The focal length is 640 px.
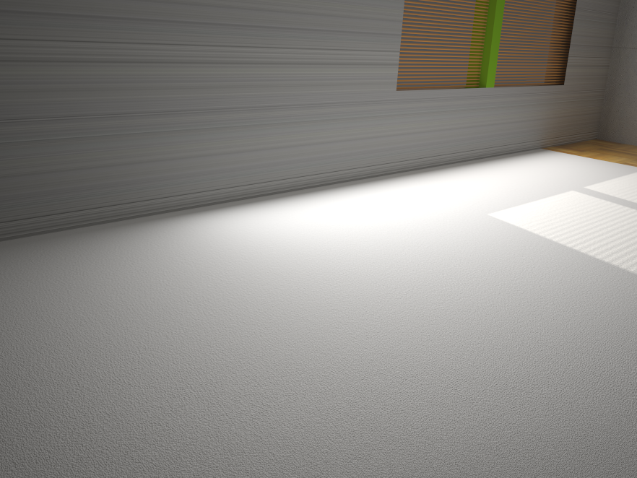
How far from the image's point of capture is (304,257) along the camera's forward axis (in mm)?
3170

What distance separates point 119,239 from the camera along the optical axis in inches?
128

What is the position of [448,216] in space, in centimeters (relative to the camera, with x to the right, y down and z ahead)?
(82, -15, 403)

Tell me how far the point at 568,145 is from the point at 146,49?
524 centimetres

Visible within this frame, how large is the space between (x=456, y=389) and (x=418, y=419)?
0.23 meters

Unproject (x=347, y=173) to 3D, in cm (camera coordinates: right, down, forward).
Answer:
(21, -49, 471)

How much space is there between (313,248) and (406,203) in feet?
3.78

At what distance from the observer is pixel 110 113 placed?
3.30 meters

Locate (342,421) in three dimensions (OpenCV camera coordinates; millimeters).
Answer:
(70, 527, 1909)

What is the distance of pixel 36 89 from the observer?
301 cm

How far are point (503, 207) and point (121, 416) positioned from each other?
10.3 ft

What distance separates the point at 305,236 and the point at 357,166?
4.74 ft

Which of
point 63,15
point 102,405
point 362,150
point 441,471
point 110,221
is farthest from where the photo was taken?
point 362,150

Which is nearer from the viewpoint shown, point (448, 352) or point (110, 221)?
point (448, 352)

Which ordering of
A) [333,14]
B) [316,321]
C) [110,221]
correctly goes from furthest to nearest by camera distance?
[333,14]
[110,221]
[316,321]

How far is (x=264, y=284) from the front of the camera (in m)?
2.82

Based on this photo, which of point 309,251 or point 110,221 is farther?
point 110,221

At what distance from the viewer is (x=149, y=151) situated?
139 inches

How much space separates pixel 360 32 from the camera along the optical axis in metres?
4.39

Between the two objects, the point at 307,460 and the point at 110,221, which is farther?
the point at 110,221

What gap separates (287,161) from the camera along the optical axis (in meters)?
4.26

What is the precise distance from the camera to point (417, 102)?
199 inches

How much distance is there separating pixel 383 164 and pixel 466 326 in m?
2.59
